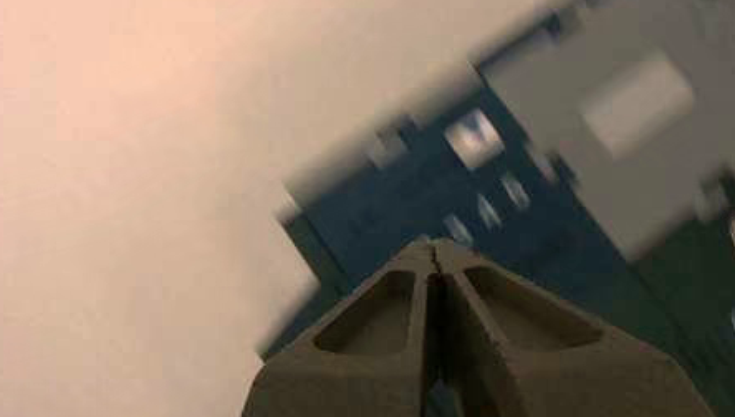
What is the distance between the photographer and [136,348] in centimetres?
39.1

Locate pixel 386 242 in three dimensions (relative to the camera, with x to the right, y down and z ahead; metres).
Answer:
(0.008, 0.014, 0.308)

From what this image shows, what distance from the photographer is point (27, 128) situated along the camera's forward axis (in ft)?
1.364

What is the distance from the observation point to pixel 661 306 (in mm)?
298

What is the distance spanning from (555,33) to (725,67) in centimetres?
7.8

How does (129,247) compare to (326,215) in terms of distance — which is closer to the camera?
(326,215)

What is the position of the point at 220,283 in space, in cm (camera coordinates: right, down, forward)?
(-7.9, 4.0, 39.5)

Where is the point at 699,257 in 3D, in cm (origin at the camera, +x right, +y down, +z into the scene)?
(14.0, 2.0, 30.1)

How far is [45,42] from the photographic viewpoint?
42.5 centimetres

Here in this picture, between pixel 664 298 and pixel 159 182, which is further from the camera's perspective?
pixel 159 182

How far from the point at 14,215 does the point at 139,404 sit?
12.8 centimetres

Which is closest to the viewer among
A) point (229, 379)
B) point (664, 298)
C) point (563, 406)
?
point (563, 406)

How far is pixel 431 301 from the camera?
11.2 centimetres

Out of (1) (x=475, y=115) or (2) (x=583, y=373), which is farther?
(1) (x=475, y=115)

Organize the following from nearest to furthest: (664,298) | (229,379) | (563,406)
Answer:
(563,406), (664,298), (229,379)

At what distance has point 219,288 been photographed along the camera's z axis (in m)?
0.394

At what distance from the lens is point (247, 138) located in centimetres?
40.8

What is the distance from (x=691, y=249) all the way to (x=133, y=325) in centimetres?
28.1

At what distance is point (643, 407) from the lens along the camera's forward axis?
0.076 metres

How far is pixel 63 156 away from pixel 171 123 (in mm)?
64

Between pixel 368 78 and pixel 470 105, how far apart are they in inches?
4.20

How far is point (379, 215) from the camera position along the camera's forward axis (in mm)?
311
